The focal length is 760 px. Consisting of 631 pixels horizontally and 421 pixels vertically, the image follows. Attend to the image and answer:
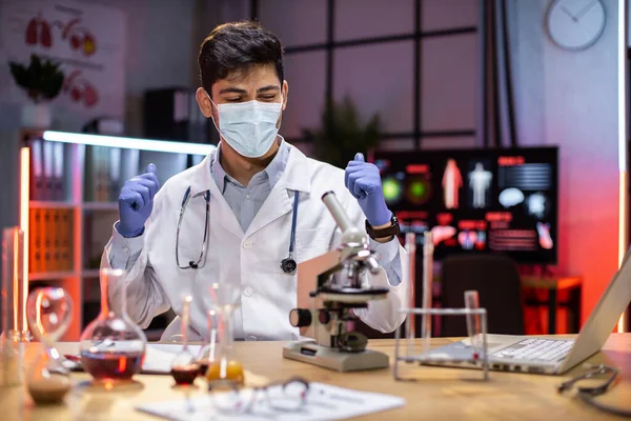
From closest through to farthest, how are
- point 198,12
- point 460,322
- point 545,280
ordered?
point 460,322, point 545,280, point 198,12

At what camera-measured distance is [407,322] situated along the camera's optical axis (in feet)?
4.60

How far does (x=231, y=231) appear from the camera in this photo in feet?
7.46

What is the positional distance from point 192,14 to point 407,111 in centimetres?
229

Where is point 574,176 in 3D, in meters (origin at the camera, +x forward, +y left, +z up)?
(5.23, -1.79, 0.24)

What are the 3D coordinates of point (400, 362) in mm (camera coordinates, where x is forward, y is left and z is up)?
(1388, -155, -279)

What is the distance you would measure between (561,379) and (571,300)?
397 cm

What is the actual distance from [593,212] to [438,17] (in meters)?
1.97

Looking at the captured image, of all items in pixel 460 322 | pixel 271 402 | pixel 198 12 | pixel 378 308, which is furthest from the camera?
pixel 198 12

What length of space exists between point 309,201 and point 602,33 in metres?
3.59

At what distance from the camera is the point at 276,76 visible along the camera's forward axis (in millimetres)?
2283

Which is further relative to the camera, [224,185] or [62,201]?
[62,201]

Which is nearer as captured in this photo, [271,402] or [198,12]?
[271,402]

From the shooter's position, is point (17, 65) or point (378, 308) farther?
point (17, 65)

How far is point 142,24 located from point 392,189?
2685 millimetres

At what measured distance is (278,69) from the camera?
2.30 meters

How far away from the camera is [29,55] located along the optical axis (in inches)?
214

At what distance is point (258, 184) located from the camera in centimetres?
239

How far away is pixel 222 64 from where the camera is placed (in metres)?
2.26

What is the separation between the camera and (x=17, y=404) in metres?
1.16

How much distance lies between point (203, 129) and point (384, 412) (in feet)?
16.8

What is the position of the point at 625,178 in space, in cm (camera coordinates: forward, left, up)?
(448, -184, 19)

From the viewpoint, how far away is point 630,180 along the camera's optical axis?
442 cm
